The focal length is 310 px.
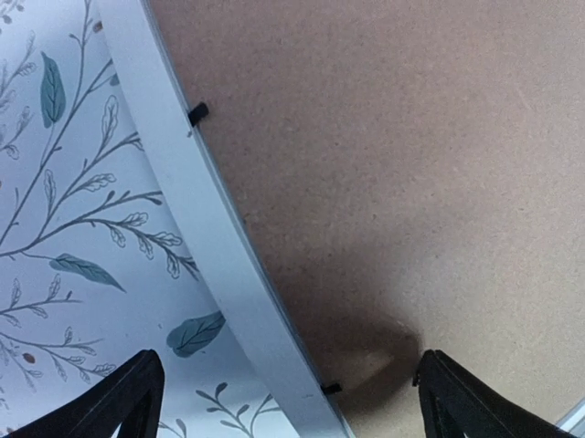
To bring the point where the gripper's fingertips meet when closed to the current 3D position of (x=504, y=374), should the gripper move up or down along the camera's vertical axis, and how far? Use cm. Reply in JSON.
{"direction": "down", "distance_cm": 1.8}

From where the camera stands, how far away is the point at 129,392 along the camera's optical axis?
0.231 feet

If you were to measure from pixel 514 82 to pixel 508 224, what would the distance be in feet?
0.179

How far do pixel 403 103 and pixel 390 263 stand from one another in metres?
0.051

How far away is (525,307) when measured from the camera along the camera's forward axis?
0.325 ft

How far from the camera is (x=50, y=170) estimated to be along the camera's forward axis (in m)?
0.094

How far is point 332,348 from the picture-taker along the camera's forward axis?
3.76 inches

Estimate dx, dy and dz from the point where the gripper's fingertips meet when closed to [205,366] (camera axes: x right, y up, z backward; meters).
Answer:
(-0.032, -0.005, -0.010)

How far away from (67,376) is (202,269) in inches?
3.74

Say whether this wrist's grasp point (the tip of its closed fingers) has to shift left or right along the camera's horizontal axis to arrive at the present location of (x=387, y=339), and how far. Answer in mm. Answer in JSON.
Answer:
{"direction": "right", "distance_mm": 33}

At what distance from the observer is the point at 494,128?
3.61 inches

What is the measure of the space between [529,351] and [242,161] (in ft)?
0.473

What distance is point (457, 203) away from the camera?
0.306 feet

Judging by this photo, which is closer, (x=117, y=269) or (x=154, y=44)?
(x=154, y=44)

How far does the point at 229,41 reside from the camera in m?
0.085

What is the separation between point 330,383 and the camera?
0.097 meters

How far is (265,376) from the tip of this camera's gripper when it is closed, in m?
0.009

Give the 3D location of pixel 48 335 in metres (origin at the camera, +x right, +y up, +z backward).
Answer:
(-0.103, -0.052, -0.099)

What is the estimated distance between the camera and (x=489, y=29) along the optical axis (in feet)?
0.290

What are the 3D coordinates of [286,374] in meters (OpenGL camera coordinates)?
(-0.001, -0.051, -0.090)

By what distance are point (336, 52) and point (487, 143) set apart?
60mm

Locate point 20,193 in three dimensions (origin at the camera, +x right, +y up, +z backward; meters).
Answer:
(-0.109, 0.008, -0.094)

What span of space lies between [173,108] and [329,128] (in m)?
0.046
